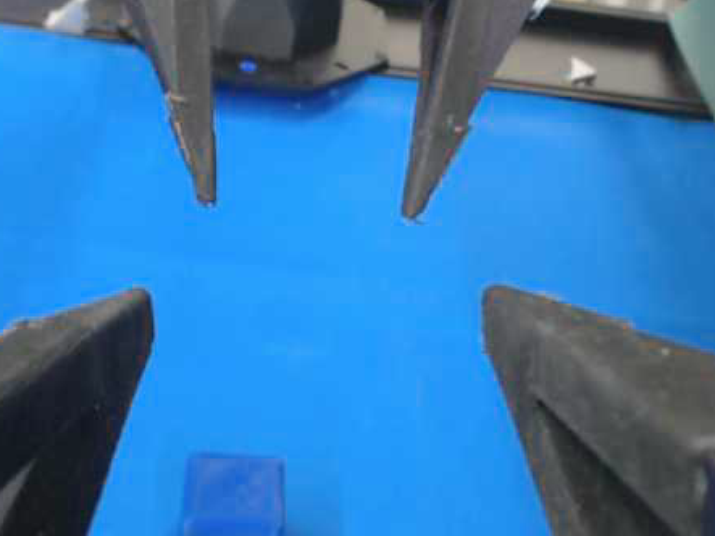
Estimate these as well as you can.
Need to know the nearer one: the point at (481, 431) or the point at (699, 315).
the point at (481, 431)
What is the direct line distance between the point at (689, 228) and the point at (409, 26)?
29.8 cm
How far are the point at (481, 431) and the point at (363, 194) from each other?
20.0 cm
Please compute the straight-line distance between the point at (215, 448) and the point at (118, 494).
5.2 cm
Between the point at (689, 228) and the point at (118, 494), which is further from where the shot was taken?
the point at (689, 228)
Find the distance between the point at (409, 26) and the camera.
86.9 cm
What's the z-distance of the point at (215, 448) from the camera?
48.5 cm
